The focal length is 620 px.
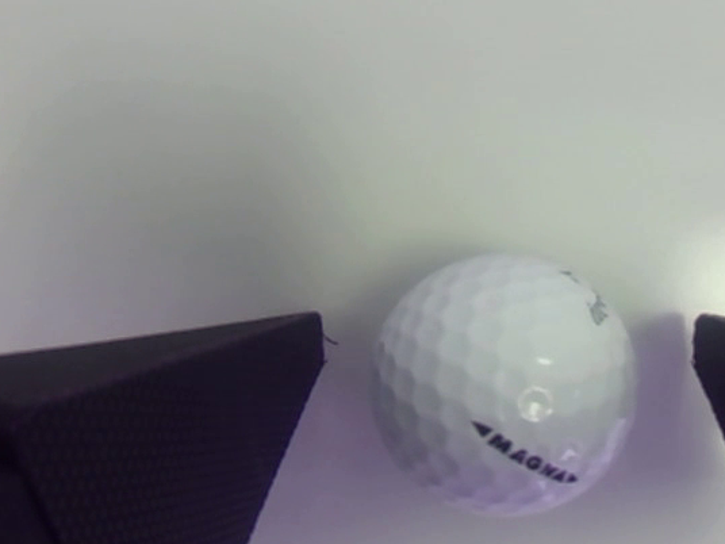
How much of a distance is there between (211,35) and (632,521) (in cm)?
14.3

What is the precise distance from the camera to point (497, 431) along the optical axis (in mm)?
83

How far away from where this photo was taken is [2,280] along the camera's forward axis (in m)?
0.150

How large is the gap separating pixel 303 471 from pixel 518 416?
0.063 m

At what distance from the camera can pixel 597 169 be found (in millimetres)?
118

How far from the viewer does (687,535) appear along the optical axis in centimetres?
11.2

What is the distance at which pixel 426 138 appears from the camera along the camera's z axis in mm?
125

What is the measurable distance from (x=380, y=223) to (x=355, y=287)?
0.014m

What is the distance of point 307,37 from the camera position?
13.2cm

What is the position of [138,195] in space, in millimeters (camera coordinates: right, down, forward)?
(-54, -16, 140)

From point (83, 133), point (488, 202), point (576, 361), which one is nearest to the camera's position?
point (576, 361)

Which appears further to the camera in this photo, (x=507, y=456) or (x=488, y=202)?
(x=488, y=202)

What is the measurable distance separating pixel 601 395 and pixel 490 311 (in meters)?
0.021

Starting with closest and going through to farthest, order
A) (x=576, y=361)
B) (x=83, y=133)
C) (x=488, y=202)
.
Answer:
(x=576, y=361) < (x=488, y=202) < (x=83, y=133)

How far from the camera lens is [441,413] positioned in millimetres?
87

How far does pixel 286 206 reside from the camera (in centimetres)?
13.2

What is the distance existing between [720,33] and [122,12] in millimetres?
147

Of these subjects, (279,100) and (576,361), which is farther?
(279,100)

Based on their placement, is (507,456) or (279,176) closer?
(507,456)

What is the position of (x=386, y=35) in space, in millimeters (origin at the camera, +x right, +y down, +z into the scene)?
(4, -51, 128)

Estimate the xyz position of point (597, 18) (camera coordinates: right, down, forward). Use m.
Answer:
(0.049, -0.054, 0.118)

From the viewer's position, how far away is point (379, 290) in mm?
127

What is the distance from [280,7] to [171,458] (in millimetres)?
103
